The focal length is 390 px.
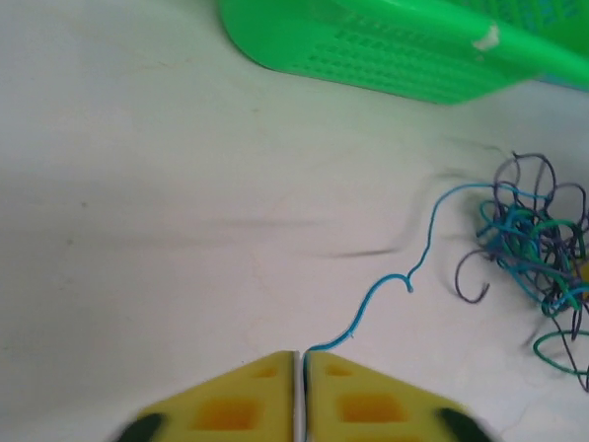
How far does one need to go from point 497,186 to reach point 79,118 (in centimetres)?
28.1

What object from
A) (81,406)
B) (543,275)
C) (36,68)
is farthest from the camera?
(543,275)

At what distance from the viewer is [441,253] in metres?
0.25

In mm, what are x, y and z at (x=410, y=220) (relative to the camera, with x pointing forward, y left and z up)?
(247, -74, 0)

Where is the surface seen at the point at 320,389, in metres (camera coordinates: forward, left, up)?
(0.071, -0.005, -0.031)

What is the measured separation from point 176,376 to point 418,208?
0.577 feet

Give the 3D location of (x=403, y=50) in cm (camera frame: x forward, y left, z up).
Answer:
(19.2, -5.4, 8.4)

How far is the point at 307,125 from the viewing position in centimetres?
22.5

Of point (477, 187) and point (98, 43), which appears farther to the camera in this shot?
point (477, 187)

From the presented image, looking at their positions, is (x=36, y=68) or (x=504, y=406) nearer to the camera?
(x=36, y=68)

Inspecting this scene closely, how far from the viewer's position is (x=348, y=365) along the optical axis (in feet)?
0.27

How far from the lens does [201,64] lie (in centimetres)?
20.2

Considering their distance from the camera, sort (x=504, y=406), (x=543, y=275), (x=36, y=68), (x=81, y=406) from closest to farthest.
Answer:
(x=81, y=406)
(x=36, y=68)
(x=504, y=406)
(x=543, y=275)

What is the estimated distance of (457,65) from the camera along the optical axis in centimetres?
20.9

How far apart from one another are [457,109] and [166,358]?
0.27m

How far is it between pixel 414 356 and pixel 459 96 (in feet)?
0.57

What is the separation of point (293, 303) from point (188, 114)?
4.19 inches

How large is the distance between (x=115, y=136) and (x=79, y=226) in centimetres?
4.3

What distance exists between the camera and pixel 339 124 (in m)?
0.24

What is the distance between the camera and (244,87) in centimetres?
21.1

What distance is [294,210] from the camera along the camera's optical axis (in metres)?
0.21

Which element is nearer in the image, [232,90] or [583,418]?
[232,90]

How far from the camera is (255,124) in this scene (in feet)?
0.68
